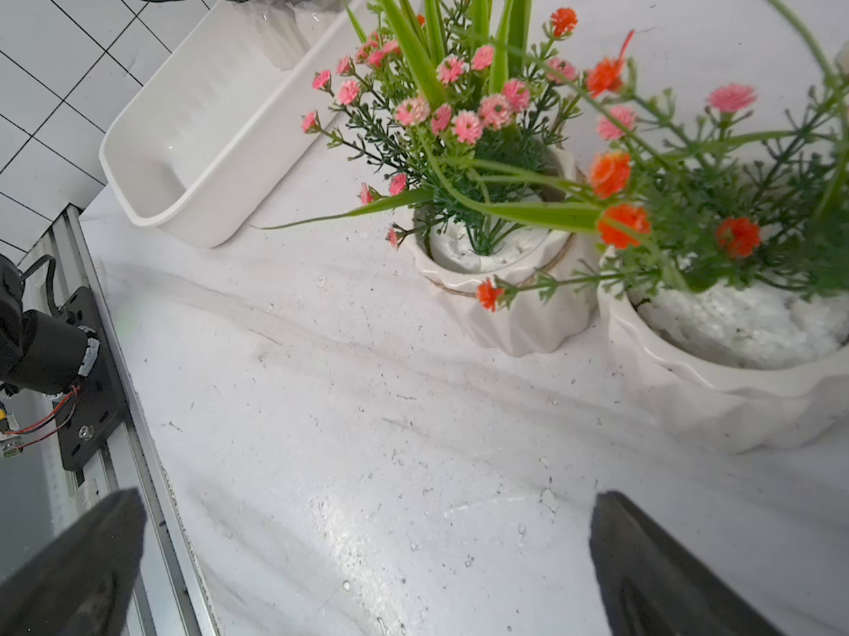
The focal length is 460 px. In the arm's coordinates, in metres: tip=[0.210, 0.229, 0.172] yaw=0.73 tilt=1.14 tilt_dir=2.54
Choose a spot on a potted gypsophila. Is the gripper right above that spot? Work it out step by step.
Potted gypsophila: at (761, 231)
Spot straight below the gripper: (521, 567)
Gap right in the image ≈ 0.099 m
Gap up in the image ≈ 0.062 m
Image right, in the arm's axes = (cos(yaw), sin(yaw)) = (cos(0.73), sin(0.73)) = (0.745, 0.667)
Image up, in the arm's axes = (-sin(yaw), cos(yaw)) = (-0.667, 0.745)
Move = gap right × image right + gap up × image up = 0.099 × (0.745, 0.667) + 0.062 × (-0.667, 0.745) = (0.032, 0.112) m
Goal = tip + move = (0.210, 0.229) + (0.032, 0.112) = (0.242, 0.341) m
Length of the move = √(0.032² + 0.112²) = 0.116 m
Lined up (within 0.02 m)? 0.116 ≥ 0.02, so no
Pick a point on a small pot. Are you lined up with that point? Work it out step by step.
Small pot: at (729, 406)
Spot straight below the gripper: (521, 567)
Gap right in the image ≈ 0.087 m
Gap up in the image ≈ 0.036 m
Image right, in the arm's axes = (cos(yaw), sin(yaw)) = (cos(0.73), sin(0.73)) = (0.745, 0.667)
Image up, in the arm's axes = (-sin(yaw), cos(yaw)) = (-0.667, 0.745)
Move = gap right × image right + gap up × image up = 0.087 × (0.745, 0.667) + 0.036 × (-0.667, 0.745) = (0.041, 0.085) m
Goal = tip + move = (0.210, 0.229) + (0.041, 0.085) = (0.251, 0.314) m
Length of the move = √(0.041² + 0.085²) = 0.094 m
Lined up (within 0.02 m)? 0.094 ≥ 0.02, so no
